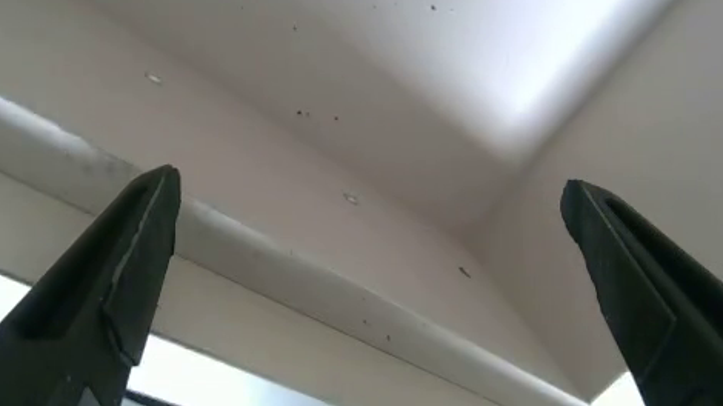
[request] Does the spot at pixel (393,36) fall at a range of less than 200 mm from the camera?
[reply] No.
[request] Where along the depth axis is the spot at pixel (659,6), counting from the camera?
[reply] 276 mm.
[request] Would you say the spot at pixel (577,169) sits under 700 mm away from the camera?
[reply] Yes.
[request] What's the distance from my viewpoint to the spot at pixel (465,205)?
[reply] 311 mm.
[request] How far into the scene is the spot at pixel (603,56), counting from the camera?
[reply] 289 mm.
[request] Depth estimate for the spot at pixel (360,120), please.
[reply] 276 mm.
